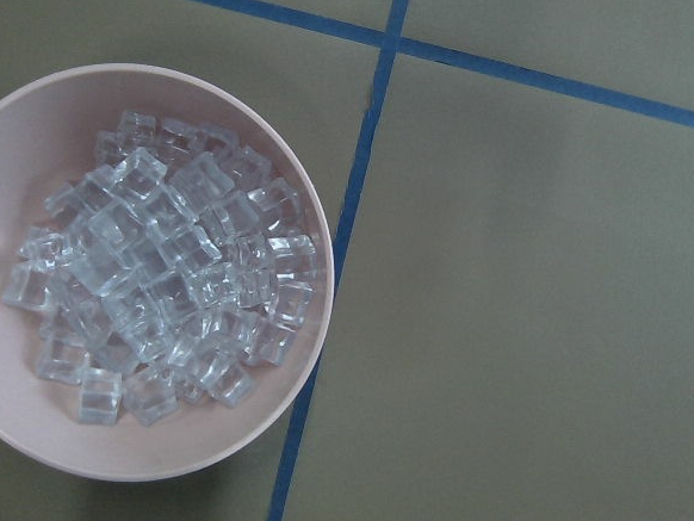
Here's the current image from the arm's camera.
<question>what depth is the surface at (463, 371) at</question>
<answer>Its depth is about 36.8 cm.</answer>
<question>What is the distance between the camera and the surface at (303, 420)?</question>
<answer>It's roughly 36.9 cm from the lens.</answer>
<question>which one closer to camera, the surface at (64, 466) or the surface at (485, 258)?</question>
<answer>I'd say the surface at (64, 466).</answer>
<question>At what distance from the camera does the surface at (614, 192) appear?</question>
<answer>Maybe 36.2 cm.</answer>
